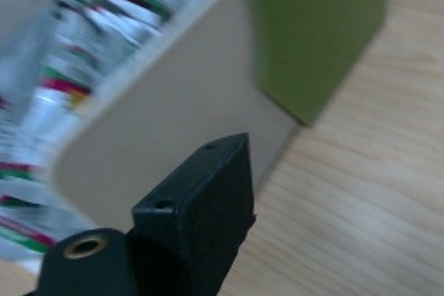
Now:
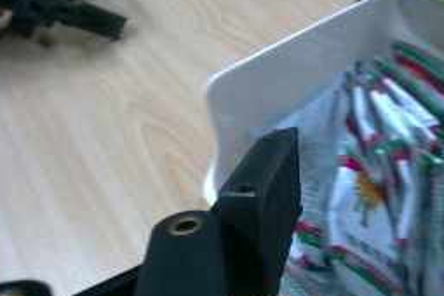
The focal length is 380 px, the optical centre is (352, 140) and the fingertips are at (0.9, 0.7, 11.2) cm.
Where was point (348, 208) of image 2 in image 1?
[56, 128]
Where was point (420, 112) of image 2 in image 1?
[146, 15]
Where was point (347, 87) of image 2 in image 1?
[61, 16]
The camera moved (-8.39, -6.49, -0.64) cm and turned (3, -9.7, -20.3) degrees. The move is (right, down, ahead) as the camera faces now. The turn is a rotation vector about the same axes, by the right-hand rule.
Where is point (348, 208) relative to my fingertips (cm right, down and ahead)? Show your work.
Same point in image 1: (56, 128)
Lens distortion: small
Without the rotation = (56, 128) rotated by (-3, 9.7, 20.3) degrees = (165, 67)
Shift in x = 165 - 348 = -183 px
Pixels from centre = 165 - 352 = -187 px
Depth = (focal length * move right - pixels from centre * move ahead) / shift = (380 * (-8.39) - (-187) * (-0.64)) / (-183) = (-3188.2 - 119.68) / (-183) = -3307.88 / (-183) = 18.1 cm
Right of the camera = (x - centre x) * depth / focal length = (348 - 352) * 18.1 / 380 = -0.2 cm
Down from the camera = (y - centre y) * depth / focal length = (208 - 140) * 18.1 / 380 = 3.2 cm
Offset = (right, down, depth) - fingertips = (-0.2, 3.2, 18.1) - (0.9, 0.7, 11.2) = (-1.1, 2.5, 6.9) cm
Is that point where the fingertips would close? no
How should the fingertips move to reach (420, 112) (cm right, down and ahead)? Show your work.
Same point in image 1: (146, 15)
Lens distortion: small
Without the rotation = (146, 15) rotated by (-3, 9.7, 20.3) degrees = (271, -4)
Shift in x = 271 - 420 = -149 px
Pixels from centre = 271 - 352 = -81 px
Depth = (focal length * move right - pixels from centre * move ahead) / shift = (380 * (-8.39) - (-81) * (-0.64)) / (-149) = (-3188.2 - 51.84) / (-149) = -3240.04 / (-149) = 21.7 cm
Right of the camera = (x - centre x) * depth / focal length = (420 - 352) * 21.7 / 380 = 3.9 cm
Down from the camera = (y - centre y) * depth / focal length = (112 - 140) * 21.7 / 380 = -1.6 cm
Offset = (right, down, depth) - fingertips = (3.9, -1.6, 21.7) - (0.9, 0.7, 11.2) = (3.0, -2.3, 10.5) cm
Is that point where the fingertips would close? no
